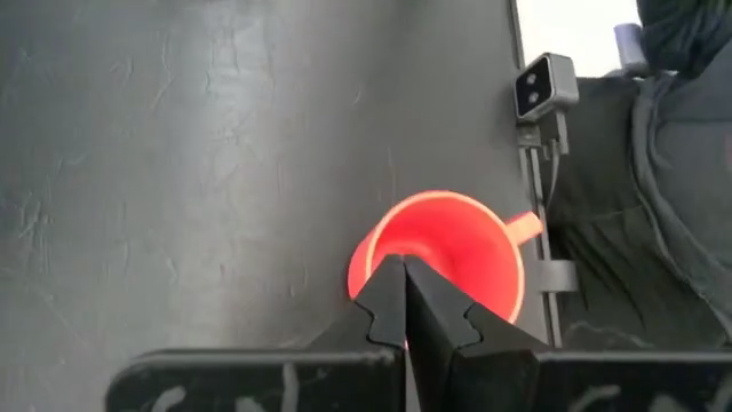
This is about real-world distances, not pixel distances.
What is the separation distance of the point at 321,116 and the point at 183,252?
143 mm

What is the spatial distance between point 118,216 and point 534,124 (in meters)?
0.34

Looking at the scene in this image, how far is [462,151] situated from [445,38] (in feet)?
0.37

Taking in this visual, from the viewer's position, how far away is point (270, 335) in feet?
0.80

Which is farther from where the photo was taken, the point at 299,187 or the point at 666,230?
the point at 666,230

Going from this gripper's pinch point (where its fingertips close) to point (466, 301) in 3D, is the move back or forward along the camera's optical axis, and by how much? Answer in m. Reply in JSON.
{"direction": "back", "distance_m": 0.035}

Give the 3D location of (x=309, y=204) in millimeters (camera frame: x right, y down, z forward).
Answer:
(-44, -4, 274)

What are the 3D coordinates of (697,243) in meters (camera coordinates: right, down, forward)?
(0.473, 0.048, 0.527)

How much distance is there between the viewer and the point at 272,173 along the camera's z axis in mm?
274

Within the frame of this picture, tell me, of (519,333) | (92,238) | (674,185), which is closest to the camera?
(519,333)

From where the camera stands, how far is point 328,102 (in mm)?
299

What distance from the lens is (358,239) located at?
10.79 inches

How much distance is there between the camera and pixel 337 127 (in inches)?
11.60

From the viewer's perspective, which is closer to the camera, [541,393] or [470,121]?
[541,393]

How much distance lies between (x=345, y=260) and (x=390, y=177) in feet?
0.24

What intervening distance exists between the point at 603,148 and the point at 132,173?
693 millimetres

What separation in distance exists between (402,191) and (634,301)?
0.52 meters

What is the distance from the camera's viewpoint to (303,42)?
308 mm

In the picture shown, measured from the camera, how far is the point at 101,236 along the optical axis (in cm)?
23.8

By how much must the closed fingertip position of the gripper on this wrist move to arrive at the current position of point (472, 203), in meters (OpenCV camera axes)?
(0.046, -0.023, 0.091)

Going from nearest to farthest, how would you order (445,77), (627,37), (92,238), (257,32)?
(92,238), (257,32), (445,77), (627,37)

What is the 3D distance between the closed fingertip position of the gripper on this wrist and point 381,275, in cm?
2.2

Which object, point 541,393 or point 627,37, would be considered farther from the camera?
point 627,37

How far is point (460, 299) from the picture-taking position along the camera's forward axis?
0.08 m

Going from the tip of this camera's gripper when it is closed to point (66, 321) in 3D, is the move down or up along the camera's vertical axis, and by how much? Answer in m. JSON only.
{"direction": "down", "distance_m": 0.048}

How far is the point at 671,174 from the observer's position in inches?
22.05

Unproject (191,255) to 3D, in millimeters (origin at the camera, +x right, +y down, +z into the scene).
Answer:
(-119, 31, 247)
